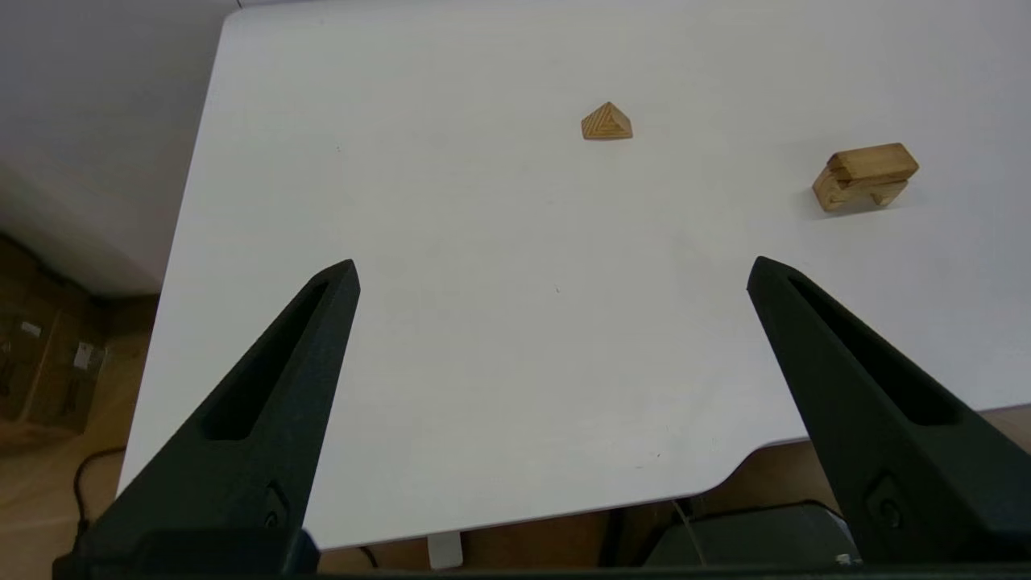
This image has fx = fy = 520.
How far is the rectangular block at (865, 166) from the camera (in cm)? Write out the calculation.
Actual size ≈ 6.5 cm
Endpoints: (832, 172), (913, 159)
Size in the image = √((913 − 832)² + (172 − 159)²) = 82 px
Distance = focal length × actual size ÷ size in the image = 520 × 6.5 ÷ 82 = 41.2 cm
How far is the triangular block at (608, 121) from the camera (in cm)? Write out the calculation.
Actual size ≈ 4.6 cm
Endpoints: (581, 121), (630, 121)
Size in the image = 630 − 581 = 49 px
Distance = focal length × actual size ÷ size in the image = 520 × 4.6 ÷ 49 = 48.8 cm
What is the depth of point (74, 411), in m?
1.11
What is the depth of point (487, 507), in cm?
33.9
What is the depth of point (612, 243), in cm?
43.9
